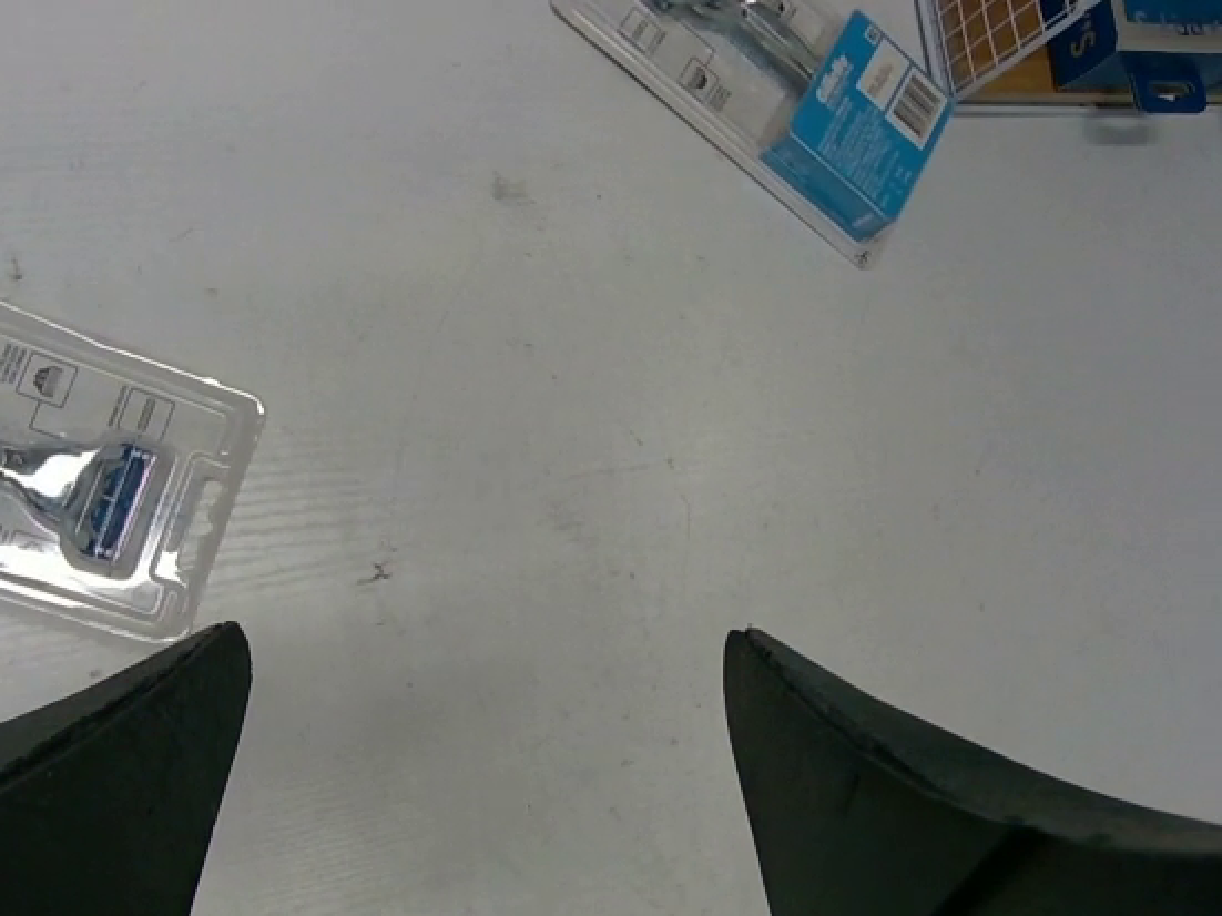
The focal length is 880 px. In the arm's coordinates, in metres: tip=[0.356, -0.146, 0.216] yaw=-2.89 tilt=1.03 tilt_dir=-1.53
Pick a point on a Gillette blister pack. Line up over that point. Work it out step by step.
Gillette blister pack: at (7, 455)
Going straight down, the gripper lands at: (346, 637)
Error right in the picture ≈ -0.118 m
Error up in the picture ≈ 0.061 m
Picture right, in the arm's axes = (cos(yaw), sin(yaw)) = (cos(-2.89), sin(-2.89)) = (-0.969, -0.249)
Picture up, in the arm's axes = (-sin(yaw), cos(yaw)) = (0.249, -0.969)
Move = error right × picture right + error up × picture up = -0.118 × (-0.969, -0.249) + 0.061 × (0.249, -0.969) = (0.130, -0.030) m
Target = tip + move = (0.356, -0.146) + (0.130, -0.030) = (0.486, -0.176) m
Length of the move = √(0.130² + (-0.030)²) = 0.133 m
Already lined up (within 0.02 m)? 0.133 ≥ 0.02, so no
